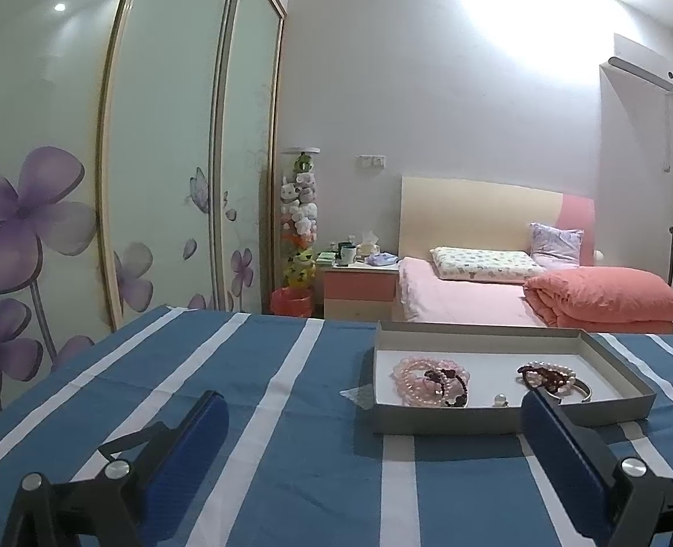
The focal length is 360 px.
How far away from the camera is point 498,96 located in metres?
2.103

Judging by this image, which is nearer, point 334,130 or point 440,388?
point 440,388

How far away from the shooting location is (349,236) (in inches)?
96.35

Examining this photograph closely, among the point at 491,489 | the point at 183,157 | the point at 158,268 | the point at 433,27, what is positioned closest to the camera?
the point at 491,489

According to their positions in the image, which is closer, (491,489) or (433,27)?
(491,489)

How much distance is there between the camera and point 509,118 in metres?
2.127

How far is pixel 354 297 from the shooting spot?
85.62 inches

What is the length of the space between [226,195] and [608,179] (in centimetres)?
268.1

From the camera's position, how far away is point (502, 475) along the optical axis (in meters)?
0.236

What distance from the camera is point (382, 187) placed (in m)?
2.356

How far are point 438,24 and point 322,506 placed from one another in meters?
2.763

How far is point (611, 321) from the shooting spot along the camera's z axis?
1.095 meters

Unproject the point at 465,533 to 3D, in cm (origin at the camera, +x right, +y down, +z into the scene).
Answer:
(8.4, 17.9, 18.6)

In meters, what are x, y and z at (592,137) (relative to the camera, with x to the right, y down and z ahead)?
(1.898, -1.084, 2.051)

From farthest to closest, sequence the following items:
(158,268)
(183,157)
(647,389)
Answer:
(183,157) > (158,268) > (647,389)

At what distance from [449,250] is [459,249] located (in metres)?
0.065

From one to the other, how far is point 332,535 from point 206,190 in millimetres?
1577

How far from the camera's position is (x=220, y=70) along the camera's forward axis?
1441mm

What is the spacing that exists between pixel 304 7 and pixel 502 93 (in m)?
1.577

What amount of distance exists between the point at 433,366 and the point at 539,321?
122.5cm

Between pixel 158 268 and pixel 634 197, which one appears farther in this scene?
pixel 634 197

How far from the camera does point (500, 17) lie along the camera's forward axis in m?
1.937

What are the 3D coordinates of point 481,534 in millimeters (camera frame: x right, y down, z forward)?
(96, 180, 182)
